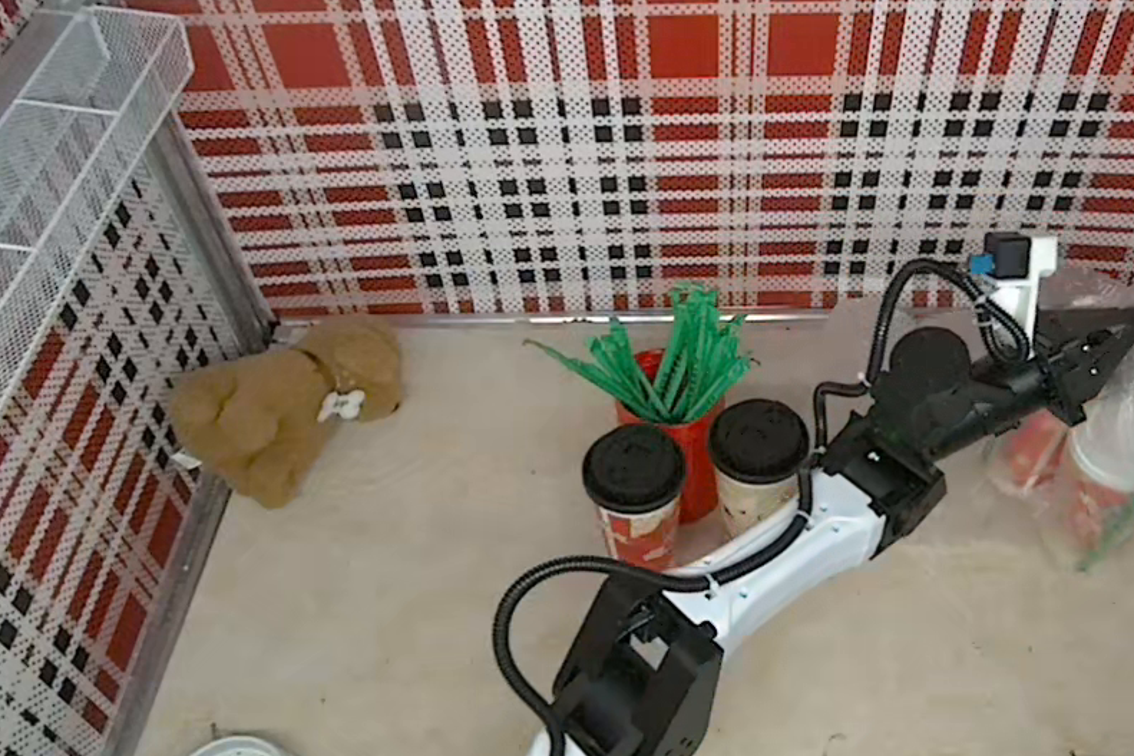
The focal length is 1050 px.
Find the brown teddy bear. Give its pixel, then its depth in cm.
(261, 421), 99.3 cm
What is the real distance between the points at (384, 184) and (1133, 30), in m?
0.772
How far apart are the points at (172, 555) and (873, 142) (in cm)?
84.7
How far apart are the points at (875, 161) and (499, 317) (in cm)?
48.2
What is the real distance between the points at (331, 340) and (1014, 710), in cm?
74.9
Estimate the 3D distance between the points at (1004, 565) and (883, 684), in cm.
17.7
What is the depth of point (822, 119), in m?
1.083
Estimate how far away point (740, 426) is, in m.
0.903
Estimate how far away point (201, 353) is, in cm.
116.9
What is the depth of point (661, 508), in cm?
87.5
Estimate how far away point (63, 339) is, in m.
0.923
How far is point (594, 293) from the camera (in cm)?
127.1
